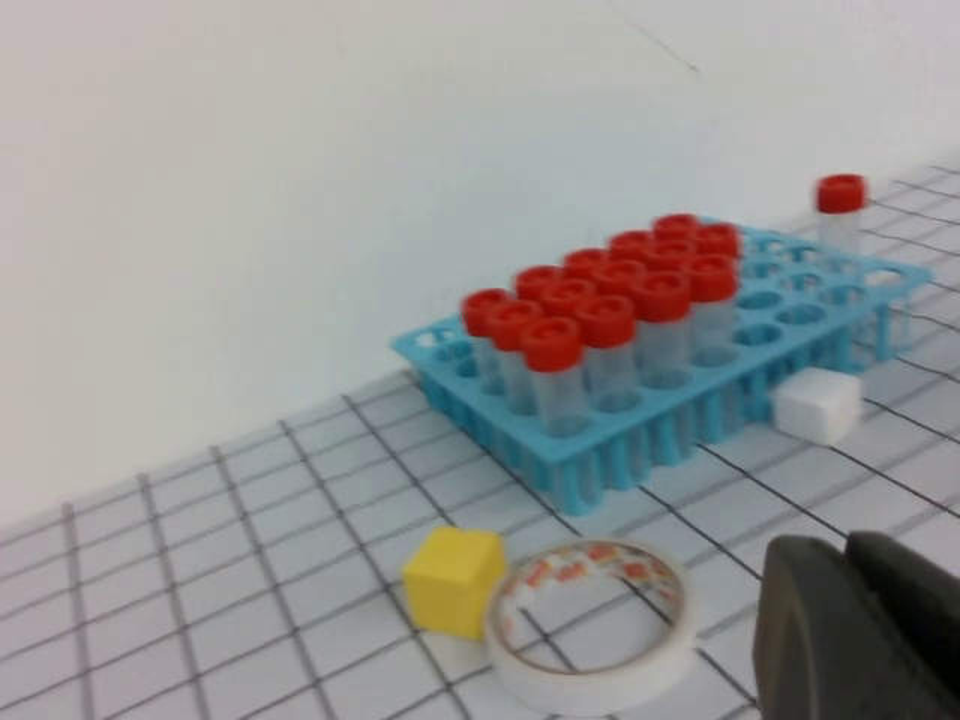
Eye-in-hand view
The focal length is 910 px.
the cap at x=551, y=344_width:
0.030 metres.
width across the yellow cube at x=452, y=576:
0.040 metres.
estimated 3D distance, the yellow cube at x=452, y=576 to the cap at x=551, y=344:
0.114 metres.
